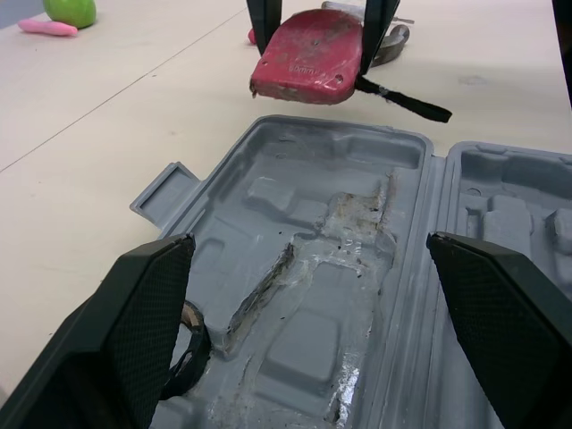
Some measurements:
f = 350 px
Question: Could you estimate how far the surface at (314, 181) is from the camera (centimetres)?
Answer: 21.2

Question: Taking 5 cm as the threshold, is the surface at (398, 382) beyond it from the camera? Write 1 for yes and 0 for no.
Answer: 1

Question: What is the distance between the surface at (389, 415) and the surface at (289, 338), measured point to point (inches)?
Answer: 1.8

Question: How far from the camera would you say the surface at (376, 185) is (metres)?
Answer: 0.205

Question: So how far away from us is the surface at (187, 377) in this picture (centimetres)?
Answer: 13.2

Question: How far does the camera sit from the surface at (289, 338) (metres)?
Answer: 0.143

